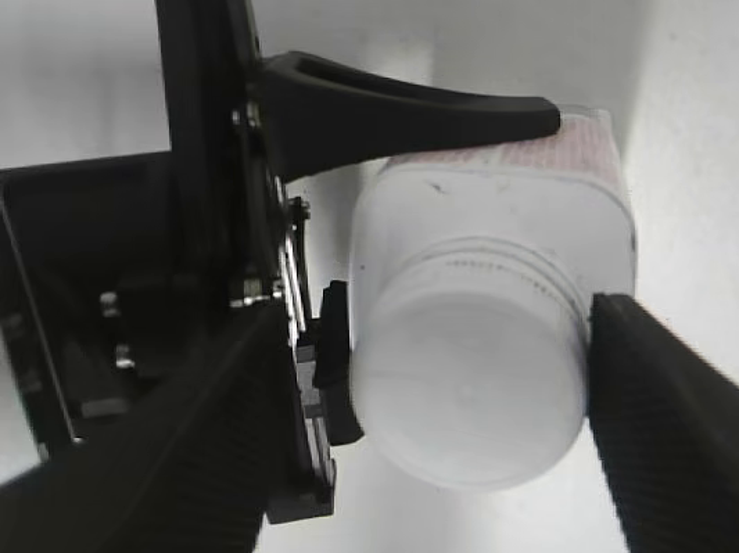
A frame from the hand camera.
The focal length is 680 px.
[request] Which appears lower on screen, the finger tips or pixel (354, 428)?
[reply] pixel (354, 428)
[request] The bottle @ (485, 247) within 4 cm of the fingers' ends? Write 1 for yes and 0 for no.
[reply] 1
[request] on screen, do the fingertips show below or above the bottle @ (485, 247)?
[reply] below
